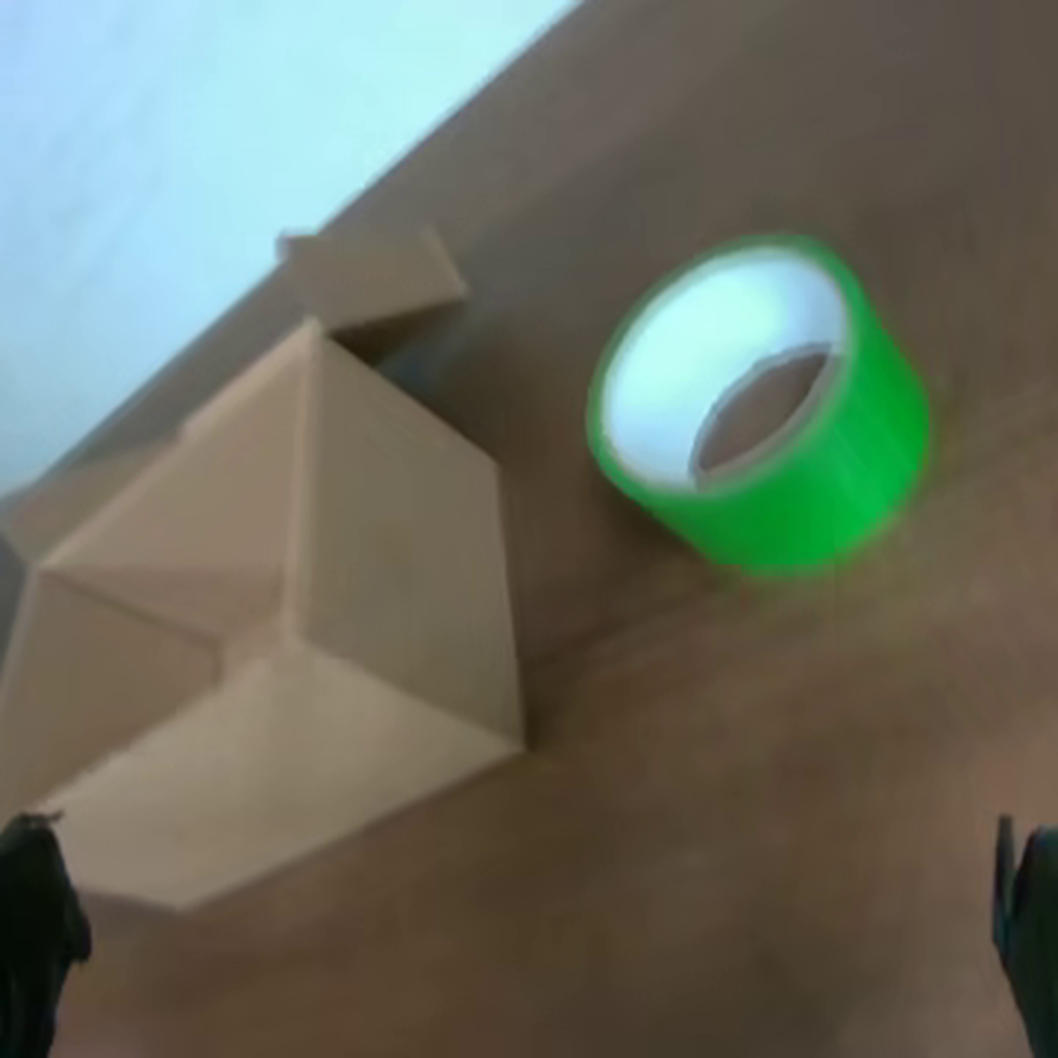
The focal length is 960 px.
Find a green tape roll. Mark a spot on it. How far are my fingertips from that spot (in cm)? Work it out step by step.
Where the fingertips would meet: pixel (542, 875), depth ≈ 9.5 cm
Green tape roll: pixel (759, 307), depth ≈ 30.5 cm
Ahead = object depth - fingertip depth = 30.5 - 9.5 = 21.0 cm
Right of the fingertips ≈ 6.9 cm
Down from the fingertips ≈ -10.5 cm
Distance = √(ahead² + right² + down²) = √(21.0² + 6.9² + (-10.5)²) = 24.5 cm
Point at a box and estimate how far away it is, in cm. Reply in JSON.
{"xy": [263, 680], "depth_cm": 27.7}
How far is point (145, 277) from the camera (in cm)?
66.8
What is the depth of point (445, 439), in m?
0.37
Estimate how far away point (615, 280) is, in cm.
39.7
